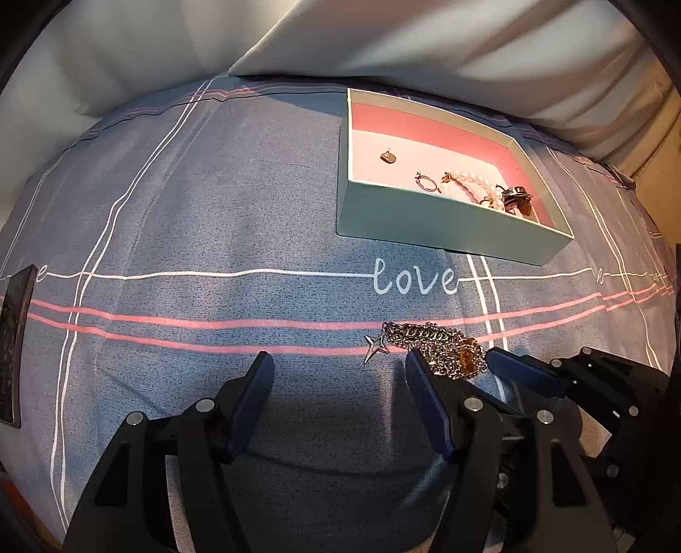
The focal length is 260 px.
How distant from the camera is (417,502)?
0.093 metres

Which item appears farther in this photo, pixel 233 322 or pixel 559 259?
pixel 559 259

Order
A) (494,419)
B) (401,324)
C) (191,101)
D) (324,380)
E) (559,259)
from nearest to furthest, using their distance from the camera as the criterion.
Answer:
(494,419)
(324,380)
(401,324)
(559,259)
(191,101)

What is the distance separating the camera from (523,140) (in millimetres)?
292

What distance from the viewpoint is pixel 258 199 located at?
176mm

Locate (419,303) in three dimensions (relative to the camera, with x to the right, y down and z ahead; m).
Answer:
(0.048, 0.011, 0.154)

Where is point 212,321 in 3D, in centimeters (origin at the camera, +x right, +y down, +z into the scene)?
(-7.1, 2.0, 13.2)

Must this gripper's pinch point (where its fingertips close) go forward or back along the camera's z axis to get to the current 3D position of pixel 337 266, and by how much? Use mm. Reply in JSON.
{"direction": "forward", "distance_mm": 26}

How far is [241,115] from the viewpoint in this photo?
0.242 metres

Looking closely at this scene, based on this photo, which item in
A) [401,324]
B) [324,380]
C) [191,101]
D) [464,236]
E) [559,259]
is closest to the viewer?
[324,380]

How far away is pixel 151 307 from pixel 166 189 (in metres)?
0.115

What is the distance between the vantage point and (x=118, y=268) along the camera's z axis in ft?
0.458

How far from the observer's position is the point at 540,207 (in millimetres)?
191

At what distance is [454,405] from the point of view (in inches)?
2.99

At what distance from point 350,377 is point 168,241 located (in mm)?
150

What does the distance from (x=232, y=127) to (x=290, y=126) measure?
2.61 inches

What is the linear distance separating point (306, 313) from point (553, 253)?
213mm

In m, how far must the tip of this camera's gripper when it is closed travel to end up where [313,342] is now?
0.015

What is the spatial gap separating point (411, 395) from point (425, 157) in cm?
22.2

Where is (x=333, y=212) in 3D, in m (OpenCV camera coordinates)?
(-0.005, -0.052, 0.178)

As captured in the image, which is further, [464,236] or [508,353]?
[464,236]

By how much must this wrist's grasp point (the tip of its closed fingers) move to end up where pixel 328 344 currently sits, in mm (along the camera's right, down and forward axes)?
(-6, -5, 4)

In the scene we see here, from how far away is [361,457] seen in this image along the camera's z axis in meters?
0.105

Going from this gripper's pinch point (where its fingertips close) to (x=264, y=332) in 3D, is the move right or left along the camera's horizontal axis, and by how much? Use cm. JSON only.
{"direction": "left", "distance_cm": 3.9}

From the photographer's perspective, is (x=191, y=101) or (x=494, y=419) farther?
(x=191, y=101)

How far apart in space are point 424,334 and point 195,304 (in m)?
0.134

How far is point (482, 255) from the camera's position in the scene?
0.185 metres
